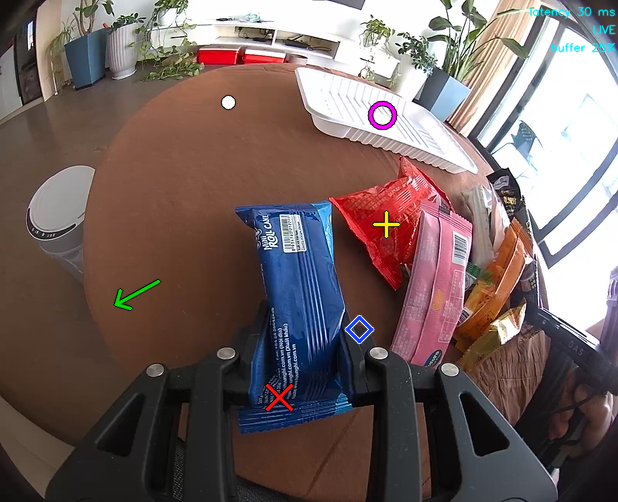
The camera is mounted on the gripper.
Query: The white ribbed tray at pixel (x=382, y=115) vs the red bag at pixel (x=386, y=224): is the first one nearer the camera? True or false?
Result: False
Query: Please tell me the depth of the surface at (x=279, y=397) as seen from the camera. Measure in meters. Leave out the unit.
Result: 0.085
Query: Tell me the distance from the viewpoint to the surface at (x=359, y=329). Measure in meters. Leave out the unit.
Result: 0.091
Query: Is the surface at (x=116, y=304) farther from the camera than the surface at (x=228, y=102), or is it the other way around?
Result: surface at (x=228, y=102)
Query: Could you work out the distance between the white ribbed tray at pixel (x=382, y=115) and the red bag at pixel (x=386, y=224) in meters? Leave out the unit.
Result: 0.295
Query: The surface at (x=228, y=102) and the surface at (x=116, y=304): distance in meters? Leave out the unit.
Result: 0.273
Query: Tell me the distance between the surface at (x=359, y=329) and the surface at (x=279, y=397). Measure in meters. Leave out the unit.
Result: 0.044
